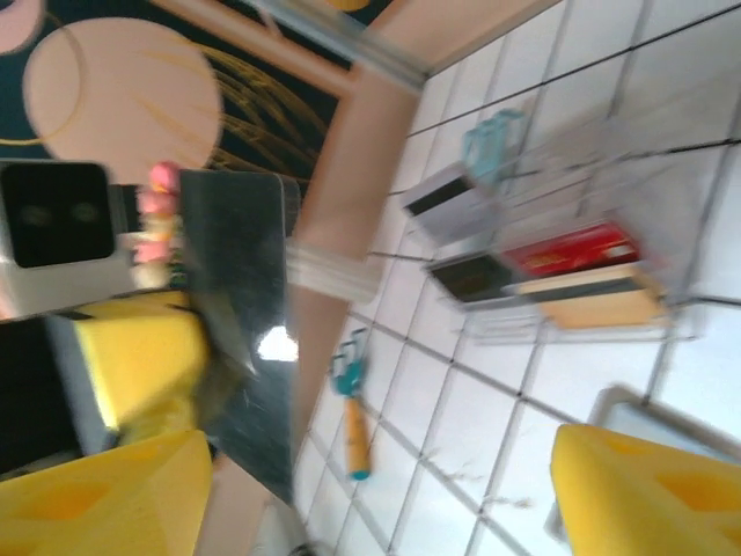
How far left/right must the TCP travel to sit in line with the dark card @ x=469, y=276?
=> Right 7.9 cm.
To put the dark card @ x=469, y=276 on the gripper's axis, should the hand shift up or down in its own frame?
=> Down.
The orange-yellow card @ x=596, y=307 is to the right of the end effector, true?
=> Yes.
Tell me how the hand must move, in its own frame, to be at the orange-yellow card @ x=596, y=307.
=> Right 14.6 cm / down 7.5 cm / forward 19.3 cm.
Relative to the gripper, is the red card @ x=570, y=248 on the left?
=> No.
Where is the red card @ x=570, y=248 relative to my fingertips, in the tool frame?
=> Right 12.2 cm / down 3.5 cm / forward 19.6 cm.
